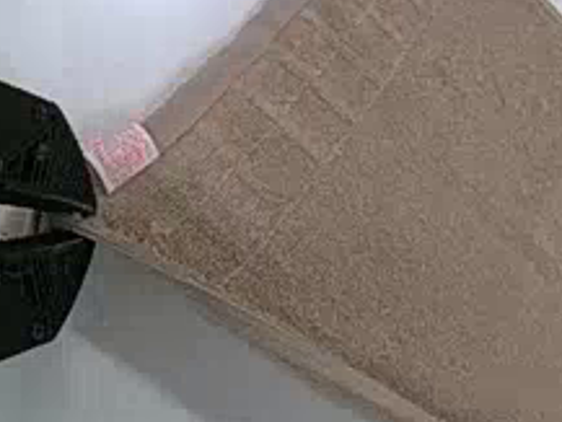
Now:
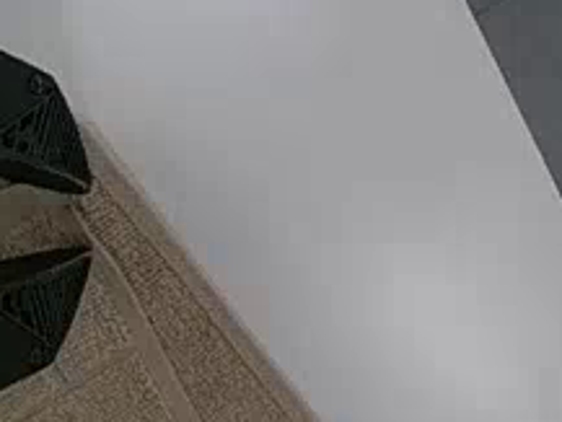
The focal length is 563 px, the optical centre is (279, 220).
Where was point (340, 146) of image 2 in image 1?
out of view
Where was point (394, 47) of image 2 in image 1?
out of view
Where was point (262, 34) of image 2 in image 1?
out of view
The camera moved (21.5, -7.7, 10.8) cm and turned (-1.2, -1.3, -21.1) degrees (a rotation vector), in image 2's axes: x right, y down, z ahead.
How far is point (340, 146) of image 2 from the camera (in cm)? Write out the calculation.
In image 1: out of view, so can't triangulate
Depth by eye ≈ 26.0 cm
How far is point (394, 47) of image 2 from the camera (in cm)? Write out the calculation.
In image 1: out of view, so can't triangulate
Depth by eye ≈ 27.7 cm
